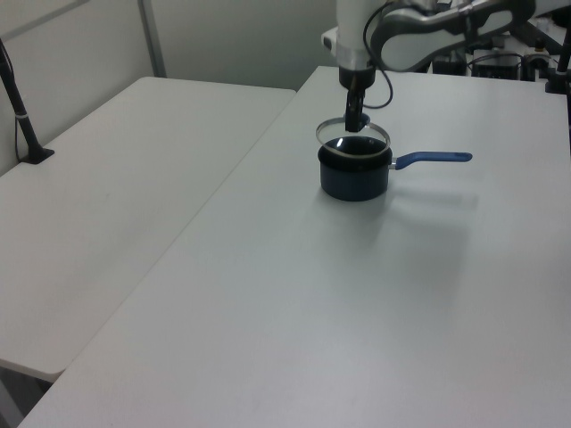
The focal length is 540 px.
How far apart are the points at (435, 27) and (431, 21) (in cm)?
1.3
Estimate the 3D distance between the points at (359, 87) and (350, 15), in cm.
16.4
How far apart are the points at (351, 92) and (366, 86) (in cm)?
3.2
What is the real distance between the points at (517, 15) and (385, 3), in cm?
22.8
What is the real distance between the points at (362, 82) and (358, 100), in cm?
4.1
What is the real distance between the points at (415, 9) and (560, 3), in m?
0.223
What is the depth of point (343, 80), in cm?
110.5
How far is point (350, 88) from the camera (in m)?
1.106
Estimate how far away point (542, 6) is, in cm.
85.4
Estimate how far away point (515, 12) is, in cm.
84.7
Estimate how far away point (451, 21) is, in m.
0.869
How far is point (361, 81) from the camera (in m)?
1.088
